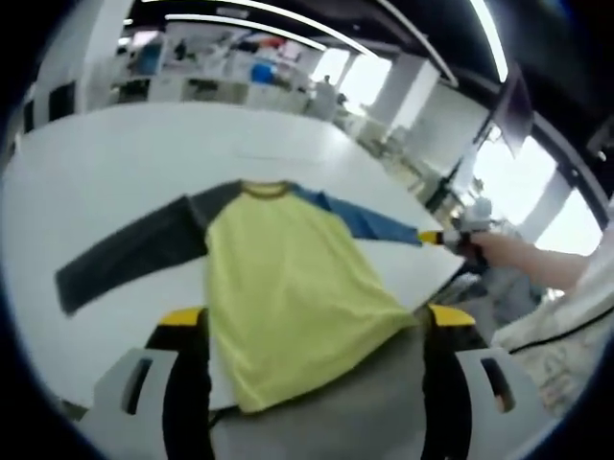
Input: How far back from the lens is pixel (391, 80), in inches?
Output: Around 136.4 inches.
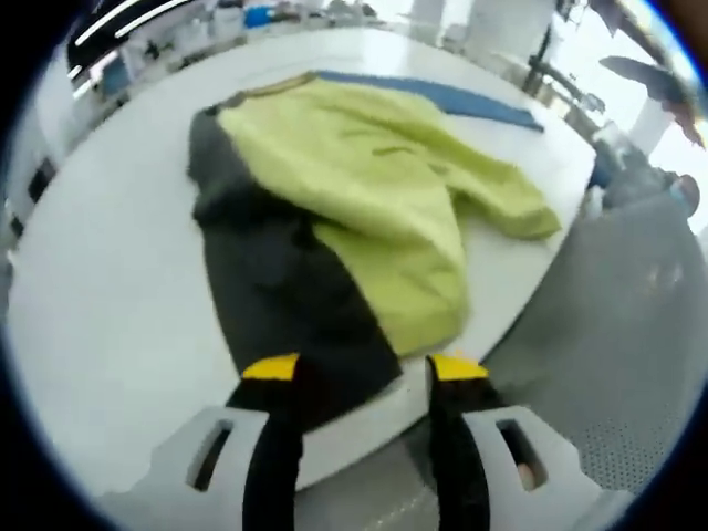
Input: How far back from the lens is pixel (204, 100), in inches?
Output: Around 11.1 inches.
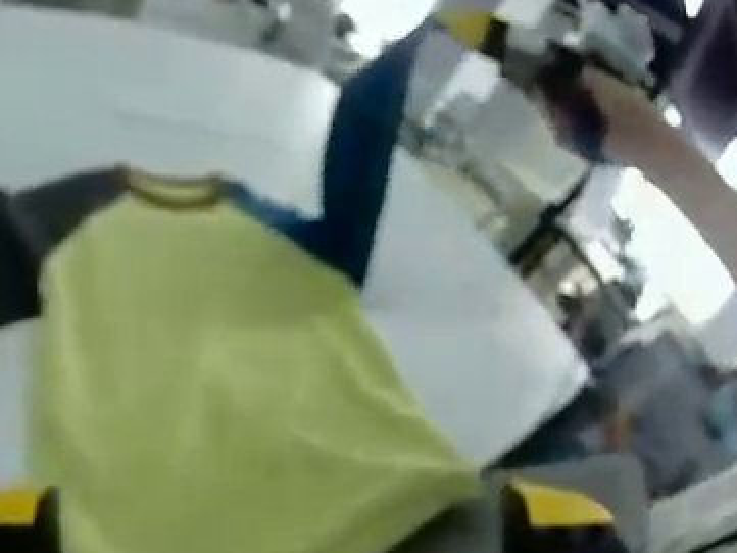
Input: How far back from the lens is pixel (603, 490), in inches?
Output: Around 11.0 inches.
